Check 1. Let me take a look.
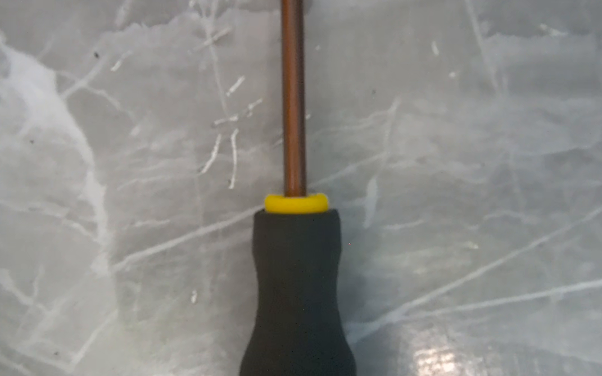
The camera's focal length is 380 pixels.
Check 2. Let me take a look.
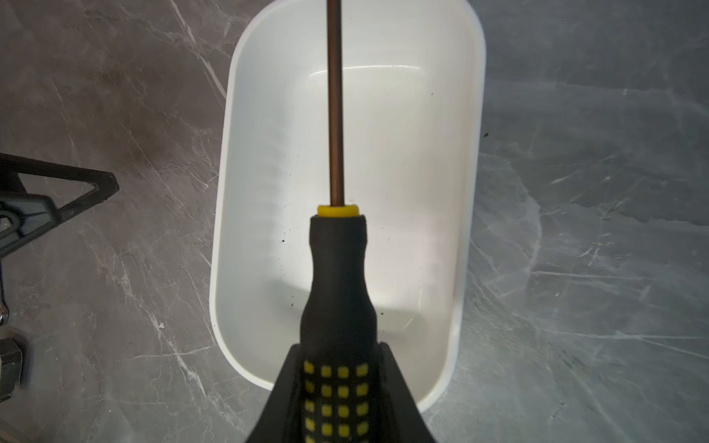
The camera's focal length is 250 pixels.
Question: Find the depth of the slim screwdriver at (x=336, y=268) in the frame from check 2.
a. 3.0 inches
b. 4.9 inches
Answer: a. 3.0 inches

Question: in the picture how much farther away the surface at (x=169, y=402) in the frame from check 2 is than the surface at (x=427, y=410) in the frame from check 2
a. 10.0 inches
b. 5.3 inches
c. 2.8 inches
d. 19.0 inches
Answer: c. 2.8 inches

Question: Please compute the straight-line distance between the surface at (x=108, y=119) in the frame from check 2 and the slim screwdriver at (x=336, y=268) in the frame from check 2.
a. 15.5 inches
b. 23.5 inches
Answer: a. 15.5 inches

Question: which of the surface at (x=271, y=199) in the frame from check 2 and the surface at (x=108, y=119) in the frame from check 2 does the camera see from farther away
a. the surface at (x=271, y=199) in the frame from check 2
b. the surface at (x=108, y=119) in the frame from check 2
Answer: b. the surface at (x=108, y=119) in the frame from check 2

